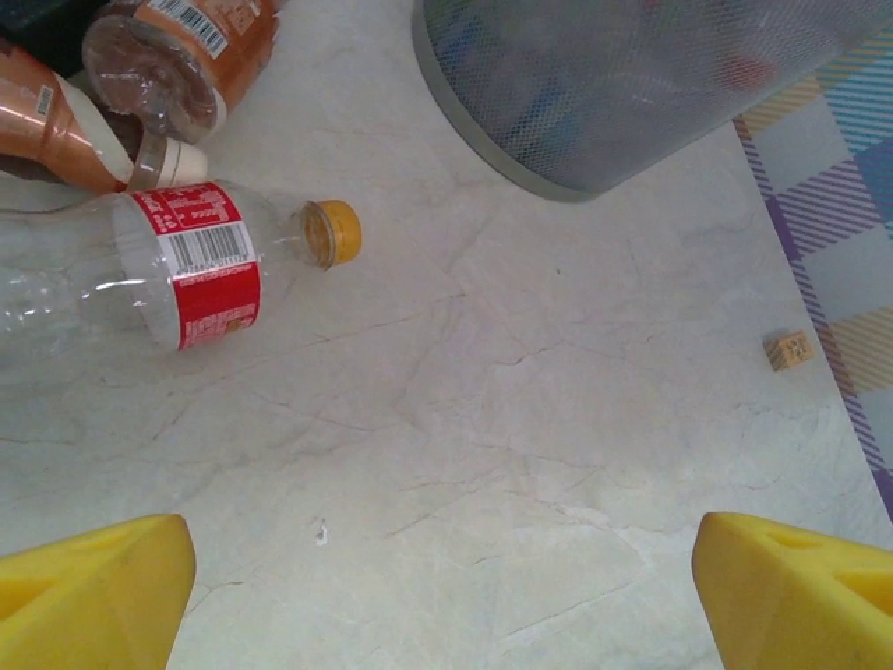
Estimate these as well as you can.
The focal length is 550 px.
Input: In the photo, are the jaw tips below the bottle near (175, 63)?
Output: yes
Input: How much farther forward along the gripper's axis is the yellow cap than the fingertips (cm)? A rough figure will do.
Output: 17
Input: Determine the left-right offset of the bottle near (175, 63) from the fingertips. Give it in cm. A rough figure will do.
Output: left 10
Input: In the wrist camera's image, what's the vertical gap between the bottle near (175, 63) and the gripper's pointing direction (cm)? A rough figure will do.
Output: up 8
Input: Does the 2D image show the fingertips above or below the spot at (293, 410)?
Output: below
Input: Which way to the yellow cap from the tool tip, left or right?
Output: left
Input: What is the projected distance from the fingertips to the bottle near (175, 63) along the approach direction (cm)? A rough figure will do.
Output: 17
